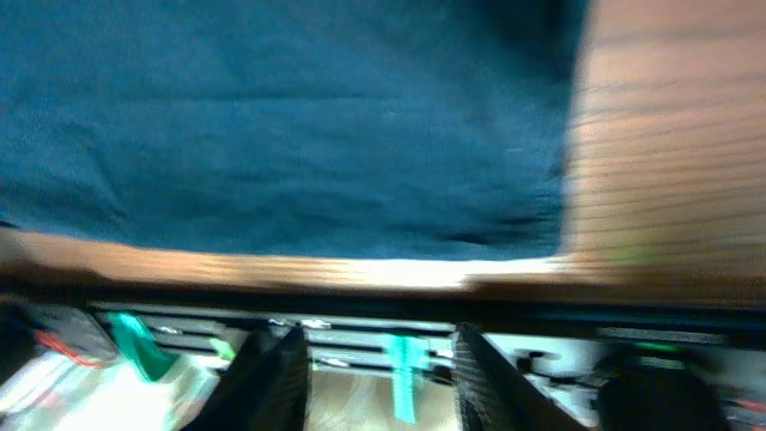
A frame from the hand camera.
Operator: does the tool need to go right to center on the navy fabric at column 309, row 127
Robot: no
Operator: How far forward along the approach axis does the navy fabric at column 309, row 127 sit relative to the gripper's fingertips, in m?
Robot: 0.121
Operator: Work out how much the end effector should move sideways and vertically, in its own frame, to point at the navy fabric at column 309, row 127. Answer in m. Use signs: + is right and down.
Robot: [-0.036, -0.030]
